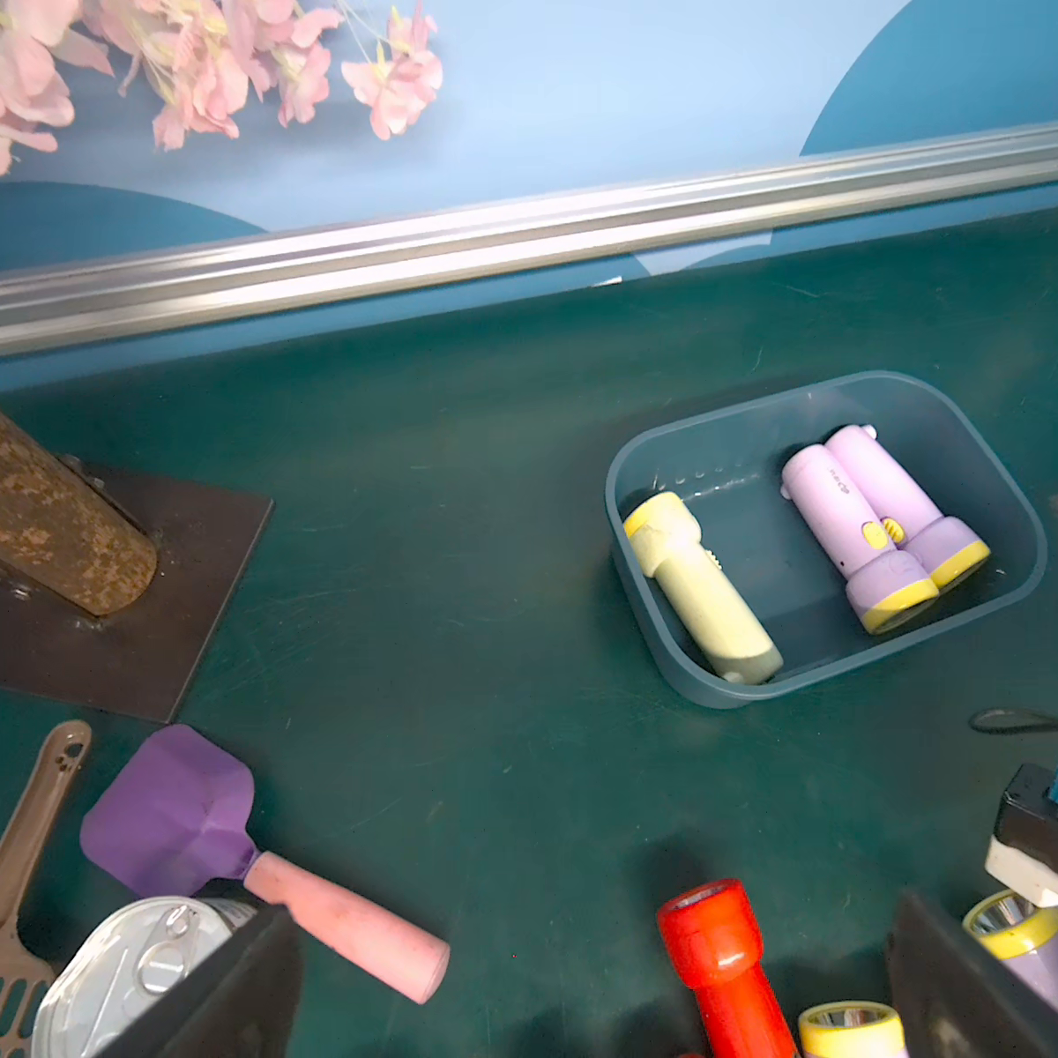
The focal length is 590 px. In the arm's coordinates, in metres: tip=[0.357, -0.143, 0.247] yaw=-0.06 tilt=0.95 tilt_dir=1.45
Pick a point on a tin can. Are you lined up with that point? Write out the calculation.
Tin can: pixel (141, 962)
Going straight down, the gripper lands at: (556, 896)
Offset right in the image ≈ -0.166 m
Offset up in the image ≈ -0.021 m
Image right, in the arm's axes = (cos(yaw), sin(yaw)) = (cos(-0.06), sin(-0.06)) = (0.998, -0.060)
Image up, in the arm's axes = (-sin(yaw), cos(yaw)) = (0.060, 0.998)
Move = offset right * image right + offset up * image up = -0.166 * (0.998, -0.060) + (-0.021) * (0.060, 0.998) = (-0.167, -0.011) m
Target = tip + move = (0.357, -0.143) + (-0.167, -0.011) = (0.190, -0.154) m
Length of the move = sqrt((-0.167)^2 + (-0.011)^2) = 0.167 m
Lined up (within 0.02 m)? 0.167 >= 0.02, so no
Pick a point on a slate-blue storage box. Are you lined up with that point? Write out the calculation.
Slate-blue storage box: pixel (762, 413)
Going straight down, the gripper lands at: (556, 896)
Offset right in the image ≈ 0.123 m
Offset up in the image ≈ 0.253 m
Image right, in the arm's axes = (cos(yaw), sin(yaw)) = (cos(-0.06), sin(-0.06)) = (0.998, -0.060)
Image up, in the arm's axes = (-sin(yaw), cos(yaw)) = (0.060, 0.998)
Move = offset right * image right + offset up * image up = 0.123 * (0.998, -0.060) + 0.253 * (0.060, 0.998) = (0.138, 0.245) m
Target = tip + move = (0.357, -0.143) + (0.138, 0.245) = (0.495, 0.102) m
Length of the move = sqrt(0.138^2 + 0.245^2) = 0.281 m
Lined up (within 0.02 m)? 0.281 >= 0.02, so no
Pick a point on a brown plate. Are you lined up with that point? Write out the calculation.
Brown plate: pixel (122, 640)
Going straight down, the gripper lands at: (556, 896)
Offset right in the image ≈ -0.252 m
Offset up in the image ≈ 0.122 m
Image right, in the arm's axes = (cos(yaw), sin(yaw)) = (cos(-0.06), sin(-0.06)) = (0.998, -0.060)
Image up, in the arm's axes = (-sin(yaw), cos(yaw)) = (0.060, 0.998)
Move = offset right * image right + offset up * image up = -0.252 * (0.998, -0.060) + 0.122 * (0.060, 0.998) = (-0.244, 0.137) m
Target = tip + move = (0.357, -0.143) + (-0.244, 0.137) = (0.113, -0.006) m
Length of the move = sqrt((-0.244)^2 + 0.137^2) = 0.280 m
Lined up (within 0.02 m)? 0.280 >= 0.02, so no
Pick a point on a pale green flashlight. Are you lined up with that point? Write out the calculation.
Pale green flashlight: pixel (699, 586)
Going straight down, the gripper lands at: (556, 896)
Offset right in the image ≈ 0.076 m
Offset up in the image ≈ 0.145 m
Image right, in the arm's axes = (cos(yaw), sin(yaw)) = (cos(-0.06), sin(-0.06)) = (0.998, -0.060)
Image up, in the arm's axes = (-sin(yaw), cos(yaw)) = (0.060, 0.998)
Move = offset right * image right + offset up * image up = 0.076 * (0.998, -0.060) + 0.145 * (0.060, 0.998) = (0.085, 0.140) m
Target = tip + move = (0.357, -0.143) + (0.085, 0.140) = (0.442, -0.003) m
Length of the move = sqrt(0.085^2 + 0.140^2) = 0.164 m
Lined up (within 0.02 m)? 0.164 >= 0.02, so no
